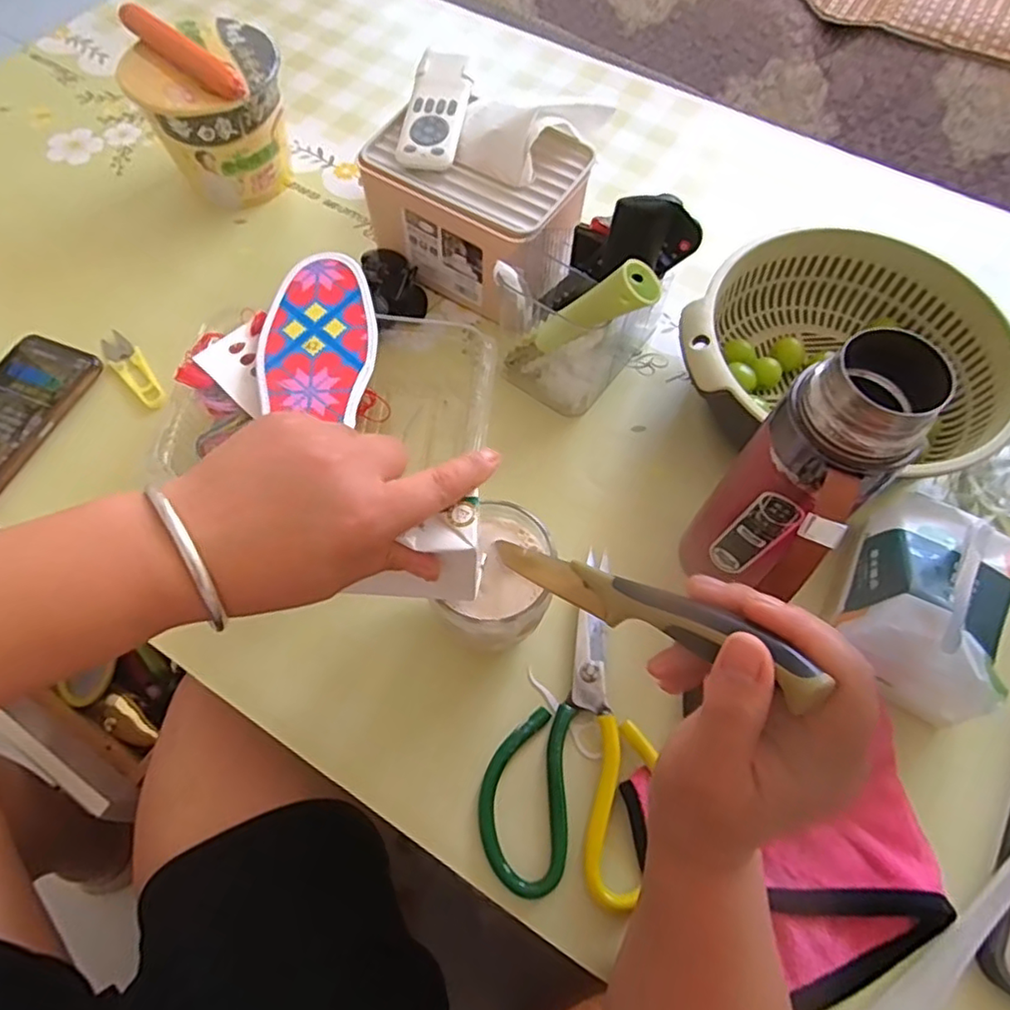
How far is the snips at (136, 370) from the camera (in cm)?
51.6
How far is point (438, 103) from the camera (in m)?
0.496
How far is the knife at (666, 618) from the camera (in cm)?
29.2
